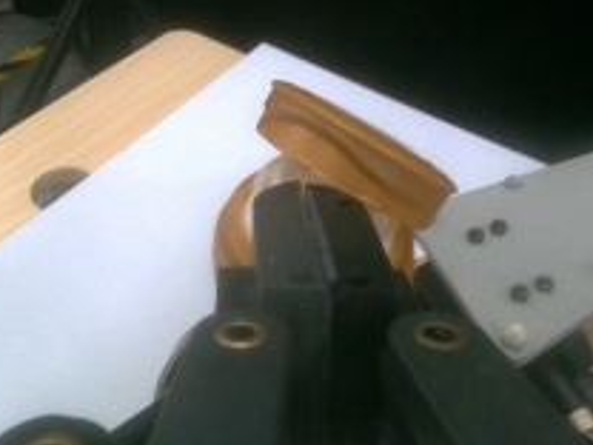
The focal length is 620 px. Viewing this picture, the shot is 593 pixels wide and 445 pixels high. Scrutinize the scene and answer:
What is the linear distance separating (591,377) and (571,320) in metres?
0.02

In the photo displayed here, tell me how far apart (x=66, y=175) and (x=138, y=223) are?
0.302ft

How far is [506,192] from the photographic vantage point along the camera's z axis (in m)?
0.19

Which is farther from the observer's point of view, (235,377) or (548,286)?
(548,286)

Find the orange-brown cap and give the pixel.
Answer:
(352, 146)

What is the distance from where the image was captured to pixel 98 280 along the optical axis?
1.249 ft

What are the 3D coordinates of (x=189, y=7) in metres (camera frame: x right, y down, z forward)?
(-0.230, -0.460, 1.290)

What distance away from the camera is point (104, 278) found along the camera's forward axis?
0.38 metres

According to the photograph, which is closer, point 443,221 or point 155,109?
point 443,221

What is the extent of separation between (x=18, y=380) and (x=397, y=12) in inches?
32.52

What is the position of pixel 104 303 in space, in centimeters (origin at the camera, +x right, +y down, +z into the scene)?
(-11.8, 4.9, 37.0)

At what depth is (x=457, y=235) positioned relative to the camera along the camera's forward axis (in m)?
0.18

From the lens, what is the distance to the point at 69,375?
33.6 centimetres

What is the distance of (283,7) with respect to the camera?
1115 millimetres

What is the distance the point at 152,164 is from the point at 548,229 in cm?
33.8

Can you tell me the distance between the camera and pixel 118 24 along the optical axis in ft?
4.83

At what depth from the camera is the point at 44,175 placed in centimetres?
46.1

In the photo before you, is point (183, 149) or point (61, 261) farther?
point (183, 149)
